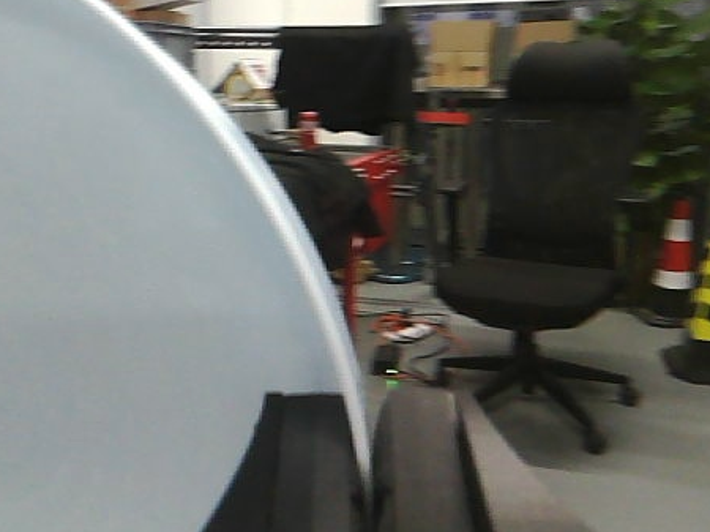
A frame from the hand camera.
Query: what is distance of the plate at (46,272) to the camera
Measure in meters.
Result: approx. 0.147 m
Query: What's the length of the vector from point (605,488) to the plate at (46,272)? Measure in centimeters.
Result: approx. 214.7 cm
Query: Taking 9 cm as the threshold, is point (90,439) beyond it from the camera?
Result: yes
